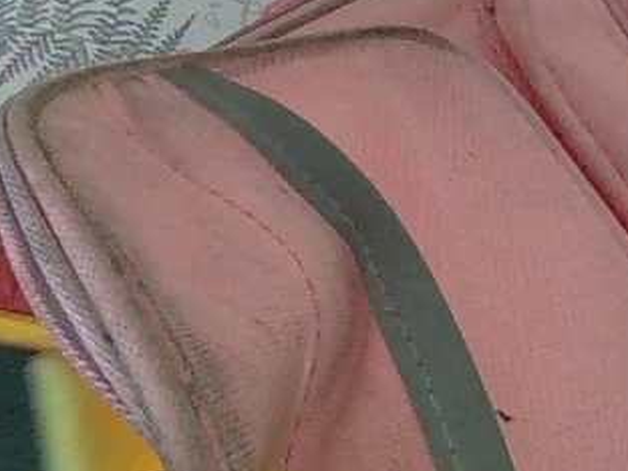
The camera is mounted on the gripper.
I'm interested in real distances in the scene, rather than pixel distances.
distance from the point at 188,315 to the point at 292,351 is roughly 18 mm
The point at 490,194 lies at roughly 204 mm from the camera.
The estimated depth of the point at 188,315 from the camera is 90 mm.
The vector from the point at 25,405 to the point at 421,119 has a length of 139 mm.
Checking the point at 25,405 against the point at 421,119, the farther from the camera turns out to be the point at 421,119.
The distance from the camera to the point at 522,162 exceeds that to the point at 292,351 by 109 mm.
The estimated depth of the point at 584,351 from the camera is 203 mm.
